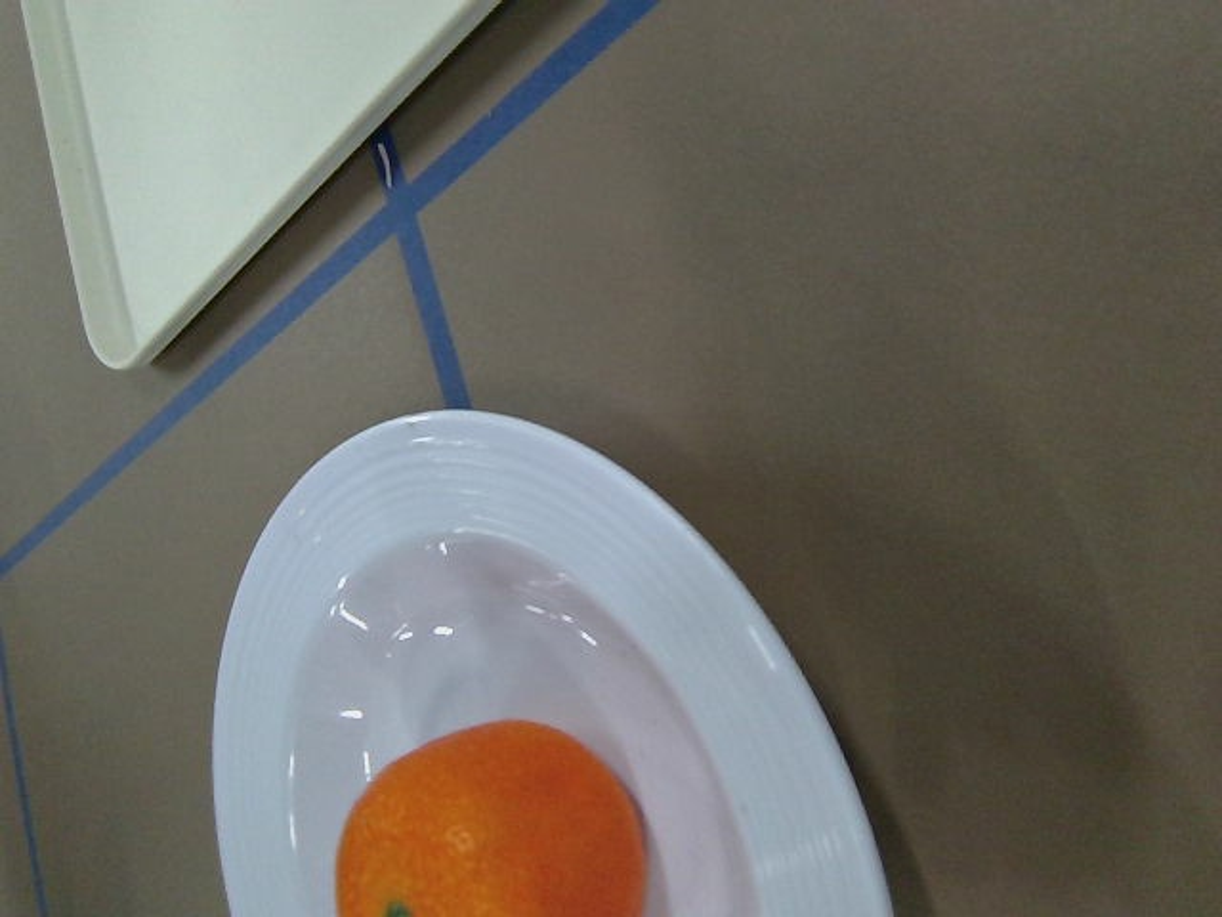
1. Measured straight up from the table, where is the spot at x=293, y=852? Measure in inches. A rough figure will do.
Approximately 1 inch.
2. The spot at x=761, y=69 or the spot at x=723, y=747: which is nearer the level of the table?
The spot at x=761, y=69.
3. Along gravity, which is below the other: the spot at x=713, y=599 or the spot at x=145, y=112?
The spot at x=145, y=112.
